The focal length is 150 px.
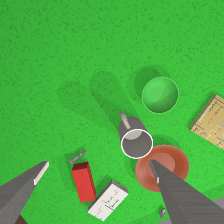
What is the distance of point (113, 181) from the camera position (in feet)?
1.563

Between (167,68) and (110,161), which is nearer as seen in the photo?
(167,68)

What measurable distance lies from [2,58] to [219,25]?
553 millimetres

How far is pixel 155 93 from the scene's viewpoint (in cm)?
41.4

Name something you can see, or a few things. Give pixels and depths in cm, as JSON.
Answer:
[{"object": "mug", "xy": [135, 139], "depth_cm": 44.2}, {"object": "box", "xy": [107, 200], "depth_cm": 47.6}, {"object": "bolt", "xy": [77, 157], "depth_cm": 44.8}, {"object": "plate", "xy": [166, 158], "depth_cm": 46.2}, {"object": "block", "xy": [84, 182], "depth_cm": 44.3}, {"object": "plug", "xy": [162, 213], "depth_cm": 50.1}]

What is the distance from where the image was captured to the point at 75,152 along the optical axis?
0.458 metres

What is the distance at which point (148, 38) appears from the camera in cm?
38.5

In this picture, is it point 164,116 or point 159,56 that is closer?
point 159,56

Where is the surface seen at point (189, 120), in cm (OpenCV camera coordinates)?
(22.1, 2.3, 43.8)

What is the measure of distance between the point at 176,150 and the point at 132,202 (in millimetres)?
232

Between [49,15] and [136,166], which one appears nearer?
[49,15]

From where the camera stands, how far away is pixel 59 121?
1.423 ft

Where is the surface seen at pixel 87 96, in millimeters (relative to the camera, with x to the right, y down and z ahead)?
(-66, -42, 418)

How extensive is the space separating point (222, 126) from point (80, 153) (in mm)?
409

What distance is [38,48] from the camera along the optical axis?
387mm

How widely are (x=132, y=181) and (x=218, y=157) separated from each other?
27.4 centimetres

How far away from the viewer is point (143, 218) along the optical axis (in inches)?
20.50

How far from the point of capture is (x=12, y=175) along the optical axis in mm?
473
